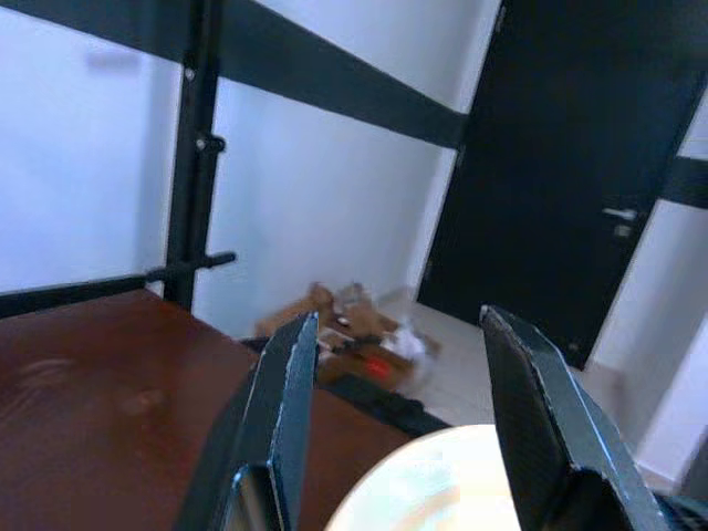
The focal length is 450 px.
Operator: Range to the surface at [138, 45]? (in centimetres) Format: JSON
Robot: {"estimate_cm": 84}
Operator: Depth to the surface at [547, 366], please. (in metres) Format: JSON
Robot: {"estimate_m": 0.08}
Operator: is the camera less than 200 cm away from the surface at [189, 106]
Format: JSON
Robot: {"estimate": true}
